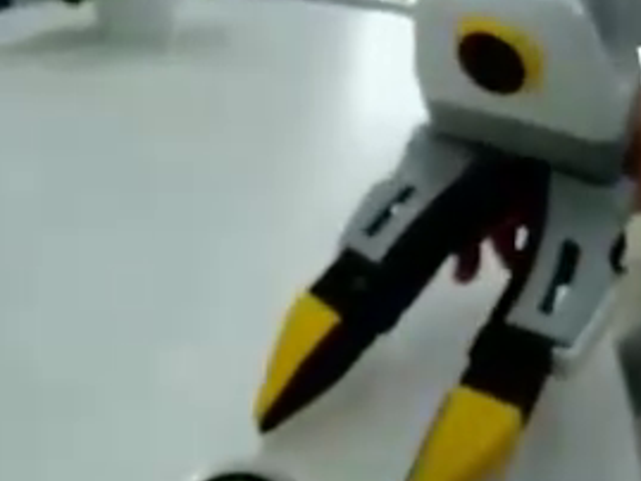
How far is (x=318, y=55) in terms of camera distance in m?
0.769

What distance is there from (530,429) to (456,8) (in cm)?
17.1

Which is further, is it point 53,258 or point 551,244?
point 53,258

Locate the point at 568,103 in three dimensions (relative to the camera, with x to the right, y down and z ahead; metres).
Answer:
(0.074, -0.041, 0.134)

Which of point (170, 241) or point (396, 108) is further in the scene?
point (396, 108)

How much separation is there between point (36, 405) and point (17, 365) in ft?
0.079

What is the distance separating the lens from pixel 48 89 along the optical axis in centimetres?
46.6

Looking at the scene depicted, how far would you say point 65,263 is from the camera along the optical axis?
0.232 meters

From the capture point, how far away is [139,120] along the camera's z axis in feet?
1.354

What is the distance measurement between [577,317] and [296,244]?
0.588 feet

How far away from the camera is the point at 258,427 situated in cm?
16.2

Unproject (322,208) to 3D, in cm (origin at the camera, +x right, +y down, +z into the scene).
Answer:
(0.2, -2.1, 32.9)

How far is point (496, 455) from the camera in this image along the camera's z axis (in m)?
0.125

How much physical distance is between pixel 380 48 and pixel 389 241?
2.810 ft

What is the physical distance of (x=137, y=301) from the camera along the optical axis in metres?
0.220

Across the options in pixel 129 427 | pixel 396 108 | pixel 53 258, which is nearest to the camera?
pixel 129 427

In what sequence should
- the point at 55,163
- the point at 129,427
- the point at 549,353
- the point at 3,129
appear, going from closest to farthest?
the point at 549,353 < the point at 129,427 < the point at 55,163 < the point at 3,129

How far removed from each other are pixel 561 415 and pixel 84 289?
0.767 feet

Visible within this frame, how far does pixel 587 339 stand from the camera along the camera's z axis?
13.0 cm

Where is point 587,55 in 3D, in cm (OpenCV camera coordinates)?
(7.6, -5.2, 12.2)

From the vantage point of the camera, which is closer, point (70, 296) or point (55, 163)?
point (70, 296)

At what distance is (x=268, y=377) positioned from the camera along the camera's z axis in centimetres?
16.5

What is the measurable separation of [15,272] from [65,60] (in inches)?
18.63
